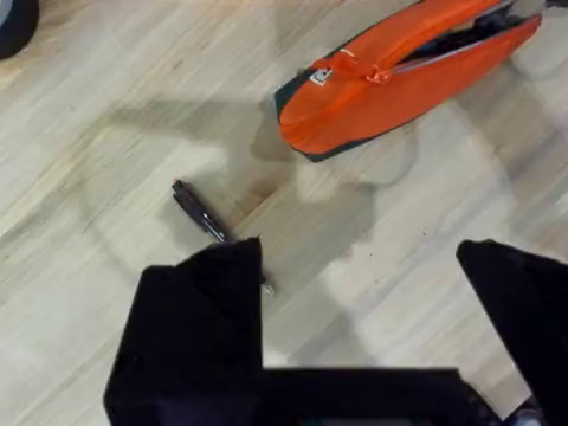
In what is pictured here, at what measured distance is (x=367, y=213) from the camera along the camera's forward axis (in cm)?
43.4

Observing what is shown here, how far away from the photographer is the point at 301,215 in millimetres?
423

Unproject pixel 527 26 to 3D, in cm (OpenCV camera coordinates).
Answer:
(19.1, -14.7, 35.1)

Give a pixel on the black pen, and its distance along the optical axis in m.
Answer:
(198, 213), 0.397 m

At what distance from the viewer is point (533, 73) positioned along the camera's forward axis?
44.5cm

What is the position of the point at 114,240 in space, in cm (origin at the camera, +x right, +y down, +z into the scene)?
(-16.0, 2.6, 39.7)

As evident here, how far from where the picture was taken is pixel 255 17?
395mm

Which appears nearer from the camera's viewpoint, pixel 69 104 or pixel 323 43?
pixel 69 104

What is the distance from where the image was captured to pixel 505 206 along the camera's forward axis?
0.457m

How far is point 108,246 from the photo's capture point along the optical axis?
39.7cm

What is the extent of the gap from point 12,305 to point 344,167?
1.118ft

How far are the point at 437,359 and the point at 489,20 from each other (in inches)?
12.90

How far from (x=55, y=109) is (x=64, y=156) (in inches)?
1.67

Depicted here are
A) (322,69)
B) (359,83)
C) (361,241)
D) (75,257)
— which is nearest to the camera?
(359,83)

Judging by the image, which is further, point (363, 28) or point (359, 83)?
point (363, 28)

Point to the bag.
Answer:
[397, 71]

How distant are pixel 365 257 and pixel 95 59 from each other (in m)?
0.314

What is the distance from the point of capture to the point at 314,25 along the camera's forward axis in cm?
40.5

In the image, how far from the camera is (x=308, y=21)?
1.323 feet
